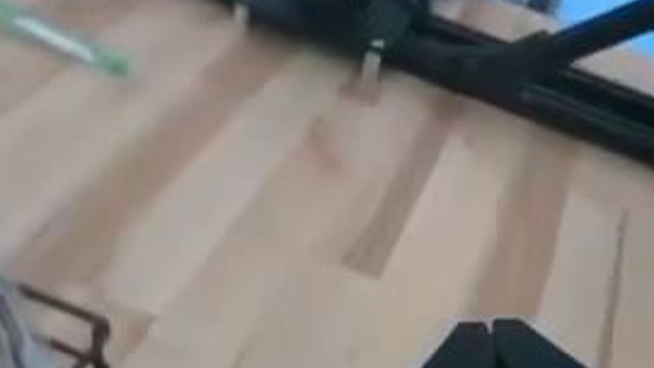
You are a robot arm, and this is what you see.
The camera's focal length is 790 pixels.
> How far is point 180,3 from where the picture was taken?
about 623 millimetres
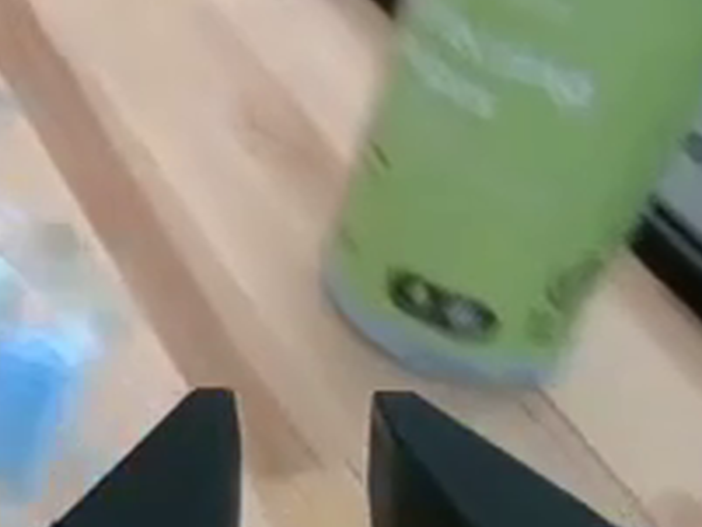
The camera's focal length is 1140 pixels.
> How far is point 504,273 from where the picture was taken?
about 405 millimetres
